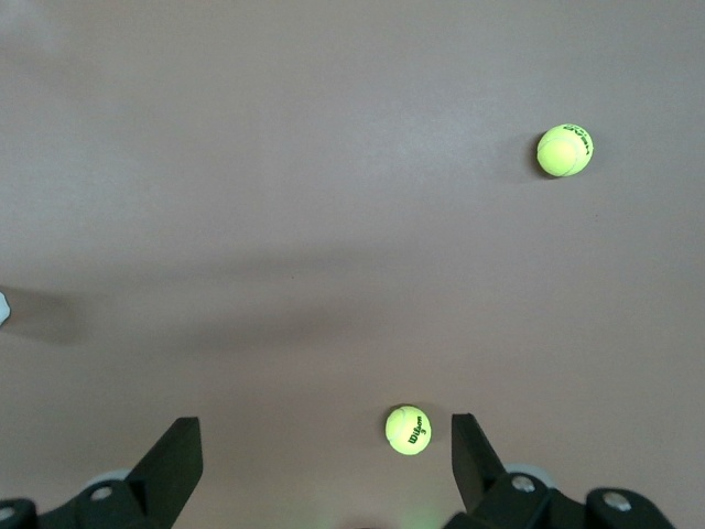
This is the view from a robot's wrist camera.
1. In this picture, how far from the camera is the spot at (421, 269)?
~63.1 centimeters
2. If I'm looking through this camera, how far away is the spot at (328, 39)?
~57.6 centimeters
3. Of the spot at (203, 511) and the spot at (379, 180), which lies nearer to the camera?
the spot at (379, 180)
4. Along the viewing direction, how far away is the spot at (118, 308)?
~66.0 centimeters
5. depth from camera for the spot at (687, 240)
~60.7 centimeters
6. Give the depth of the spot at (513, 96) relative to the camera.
~58.1 centimeters
